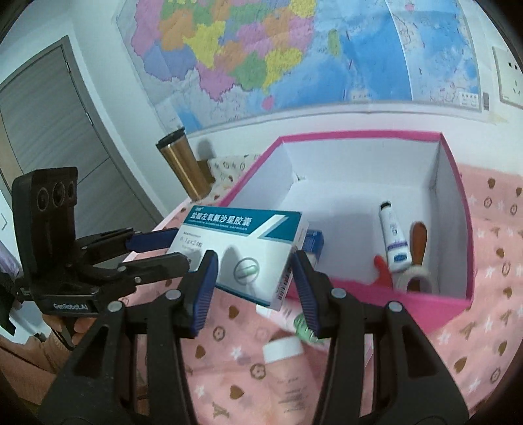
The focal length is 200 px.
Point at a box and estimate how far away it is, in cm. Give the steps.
Position in the image: (253, 244)
Opposite edges: (221, 289), (247, 209)
Size in the image = √((247 − 221)² + (289 − 209)²) = 84 px
Real size ≈ 5.7 cm
Depth = focal length × real size / size in the image = 200 × 5.7 / 84 = 13.6 cm
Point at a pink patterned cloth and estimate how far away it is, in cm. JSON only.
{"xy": [224, 356], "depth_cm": 19.6}
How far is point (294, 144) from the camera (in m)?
0.349
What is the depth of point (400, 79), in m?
0.188
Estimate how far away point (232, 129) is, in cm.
48.0
